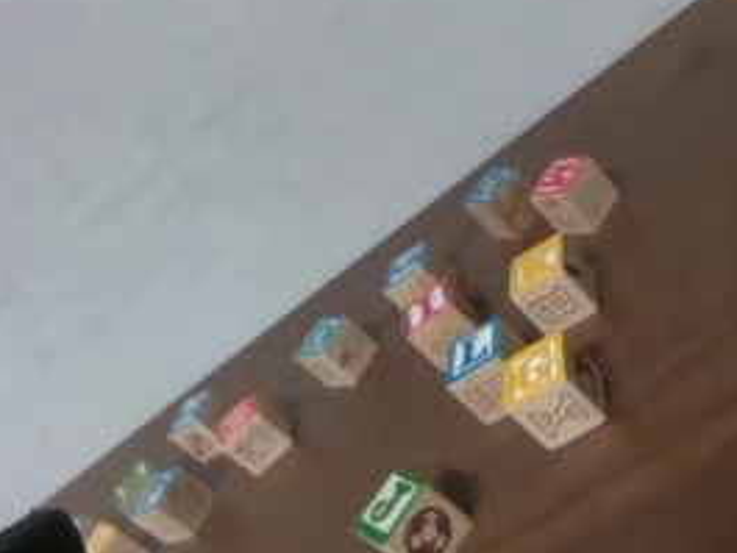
1. What is the depth value of the spot at pixel column 23, row 248?
about 66.7 cm
2. How far back from the lens is the spot at pixel column 440, row 459?
about 42.0 cm
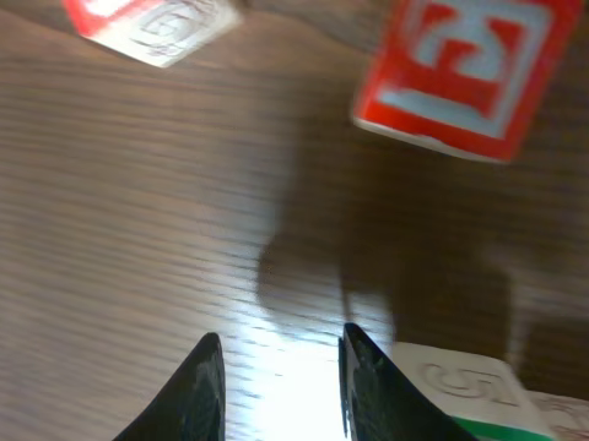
3. What is the depth value of the spot at pixel column 544, row 288?
about 10.6 cm
4. How far back from the lens is the spot at pixel column 571, row 376?
about 10.8 cm
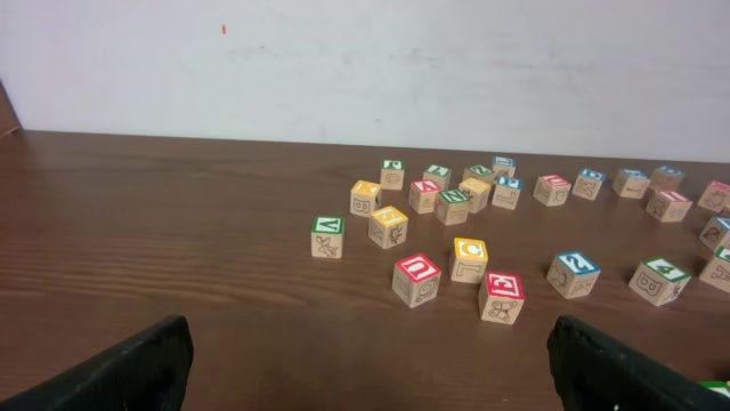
5. What is the depth value of the spot at pixel column 611, row 282?
about 36.4 cm
6. How far back from the lens is the spot at pixel column 660, row 160?
about 64.0 cm
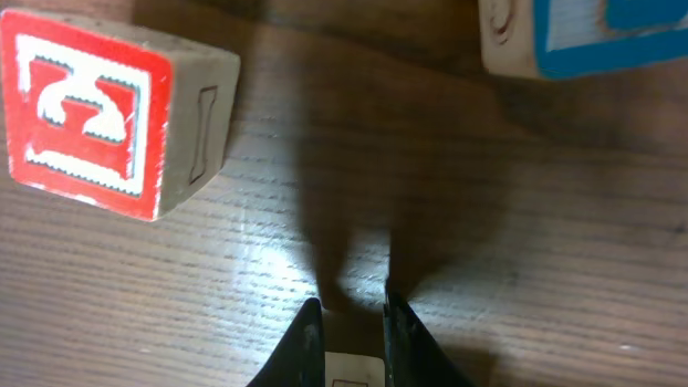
7. What is the depth value of the spot at pixel column 572, row 267?
about 9.1 cm
8. How far back from the lens is the spot at pixel column 519, row 297?
about 9.6 cm
